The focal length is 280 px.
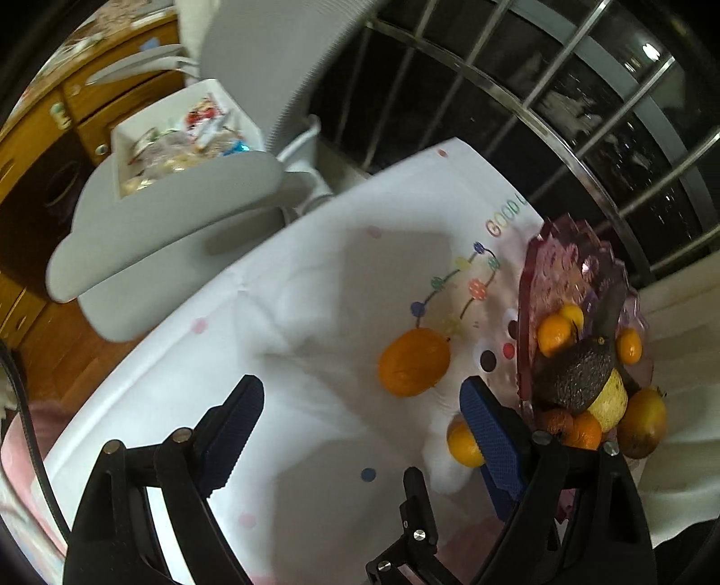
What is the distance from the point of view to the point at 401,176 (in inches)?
9.67

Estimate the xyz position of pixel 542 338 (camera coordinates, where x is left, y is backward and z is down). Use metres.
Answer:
(-0.162, -0.205, 0.029)

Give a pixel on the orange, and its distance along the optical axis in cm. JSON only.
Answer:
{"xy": [413, 367], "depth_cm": 14.8}

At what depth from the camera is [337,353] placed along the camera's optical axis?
181mm

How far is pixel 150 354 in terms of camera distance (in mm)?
149

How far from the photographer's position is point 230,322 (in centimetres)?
17.0

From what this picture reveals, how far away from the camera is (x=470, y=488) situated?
0.17m

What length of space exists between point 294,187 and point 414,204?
13.8 centimetres

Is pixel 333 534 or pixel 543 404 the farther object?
pixel 543 404

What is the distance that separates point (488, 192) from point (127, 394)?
388mm

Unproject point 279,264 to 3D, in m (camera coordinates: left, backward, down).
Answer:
(0.056, -0.190, -0.029)

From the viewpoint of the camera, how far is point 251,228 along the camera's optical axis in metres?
0.38

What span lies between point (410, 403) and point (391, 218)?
14.8cm

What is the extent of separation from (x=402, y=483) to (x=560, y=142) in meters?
0.49

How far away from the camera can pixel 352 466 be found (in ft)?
0.52

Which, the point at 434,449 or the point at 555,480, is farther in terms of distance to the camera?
the point at 434,449

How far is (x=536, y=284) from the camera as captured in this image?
0.19 meters

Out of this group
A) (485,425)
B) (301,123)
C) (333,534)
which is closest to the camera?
(485,425)
